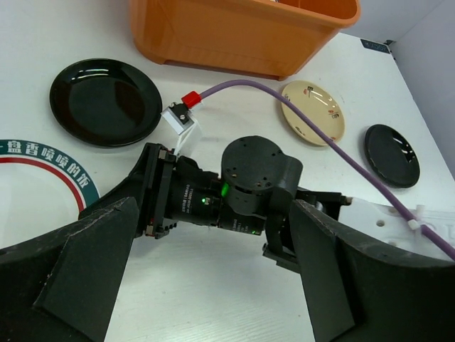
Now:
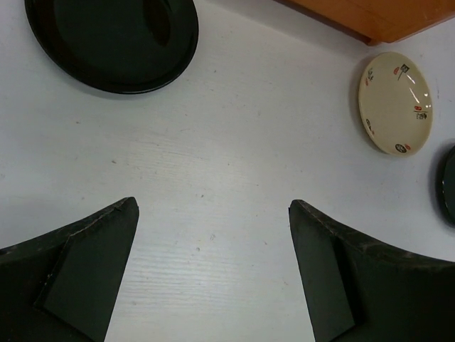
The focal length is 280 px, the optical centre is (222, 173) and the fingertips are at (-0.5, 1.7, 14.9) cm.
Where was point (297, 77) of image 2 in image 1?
[236, 111]
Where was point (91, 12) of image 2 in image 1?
[89, 102]
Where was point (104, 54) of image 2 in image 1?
[103, 125]
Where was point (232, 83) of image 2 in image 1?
[192, 126]
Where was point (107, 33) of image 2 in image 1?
[102, 113]
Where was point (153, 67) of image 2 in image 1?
[136, 126]
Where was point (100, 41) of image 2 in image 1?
[99, 118]
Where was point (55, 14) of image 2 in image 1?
[68, 106]
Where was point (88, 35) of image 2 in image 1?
[90, 116]
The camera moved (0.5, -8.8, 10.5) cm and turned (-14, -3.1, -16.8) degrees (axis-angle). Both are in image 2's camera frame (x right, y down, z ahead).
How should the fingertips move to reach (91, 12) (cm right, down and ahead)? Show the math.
Match in image 1: (89, 102)
Lens distortion: small
Without the rotation = (89, 102) rotated by (14, 3.1, 16.8) degrees = (132, -12)
Shift in x = 132 − 91 = 41 px
Pixels from centre = 132 − 222 = -90 px
Depth = (focal length × move right − pixels from centre × move ahead) / shift = (280 × 0.5 − (-90) × 10.5) / 41 = (140 − (-945)) / 41 = 1085 / 41 = 26.5 cm
Right of the camera ≈ -12.6 cm
Down from the camera ≈ -15.4 cm
From the fingertips = (right, down, depth) − fingertips = (-12.6, -15.4, 26.5) − (-0.5, 1.7, 14.9) = (-12.1, -17.1, 11.6) cm
Would the fingertips close on that exact spot? no
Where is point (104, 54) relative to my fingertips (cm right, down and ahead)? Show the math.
Match in image 1: (103, 125)
Lens distortion: small
Without the rotation = (103, 125) rotated by (14, 3.1, 16.8) degrees = (141, 19)
Shift in x = 141 − 104 = 37 px
Pixels from centre = 141 − 222 = -81 px
Depth = (focal length × move right − pixels from centre × move ahead) / shift = (280 × 0.5 − (-81) × 10.5) / 37 = (140 − (-850.5)) / 37 = 990.5 / 37 = 26.8 cm
Right of the camera ≈ -11.4 cm
Down from the camera ≈ -11.5 cm
From the fingertips = (right, down, depth) − fingertips = (-11.4, -11.5, 26.8) − (-0.5, 1.7, 14.9) = (-10.9, -13.2, 11.9) cm
Would the fingertips close on that exact spot? no
